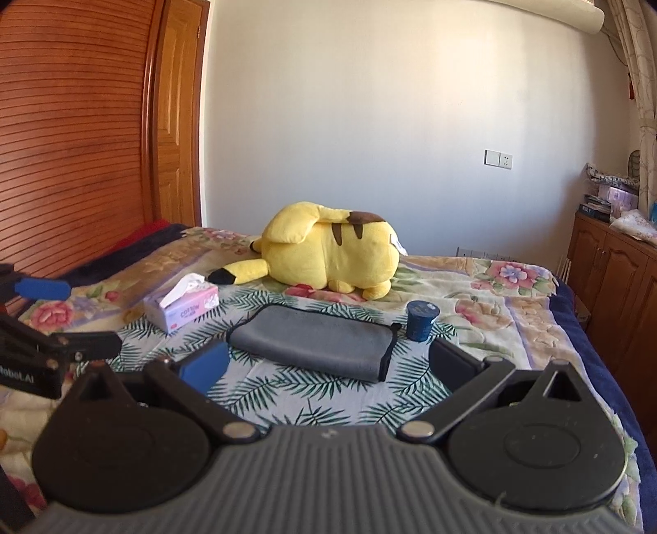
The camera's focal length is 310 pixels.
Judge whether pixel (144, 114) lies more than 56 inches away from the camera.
No
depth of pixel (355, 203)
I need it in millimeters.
1771 millimeters, roughly.
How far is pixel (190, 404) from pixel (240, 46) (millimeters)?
Somewhere around 2198 millimeters.
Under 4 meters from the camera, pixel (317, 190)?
Yes
